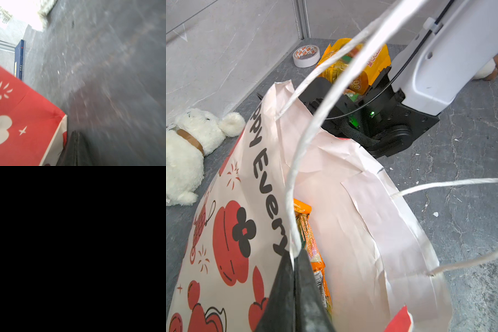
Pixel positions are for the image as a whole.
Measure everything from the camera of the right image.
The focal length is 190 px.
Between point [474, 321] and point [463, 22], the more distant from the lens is point [474, 321].
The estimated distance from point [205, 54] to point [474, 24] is 54 centimetres.
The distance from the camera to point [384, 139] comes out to 24 centimetres.
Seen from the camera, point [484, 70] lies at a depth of 48 centimetres.
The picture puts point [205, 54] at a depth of 43 centimetres.
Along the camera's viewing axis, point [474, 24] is 17 centimetres out.
